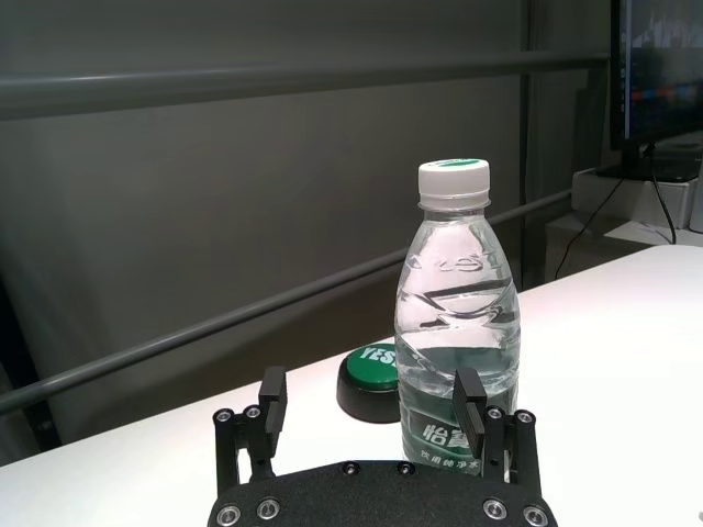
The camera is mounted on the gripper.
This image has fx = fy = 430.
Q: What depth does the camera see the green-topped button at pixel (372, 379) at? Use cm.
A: 36.9 cm.
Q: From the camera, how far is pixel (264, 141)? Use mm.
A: 850 mm.
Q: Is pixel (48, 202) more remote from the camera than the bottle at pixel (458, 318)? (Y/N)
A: Y.
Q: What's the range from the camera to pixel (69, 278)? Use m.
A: 0.719 m.
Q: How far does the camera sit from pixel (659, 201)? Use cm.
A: 95.0 cm.
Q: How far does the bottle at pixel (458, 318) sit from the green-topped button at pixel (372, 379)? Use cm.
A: 19.1 cm.
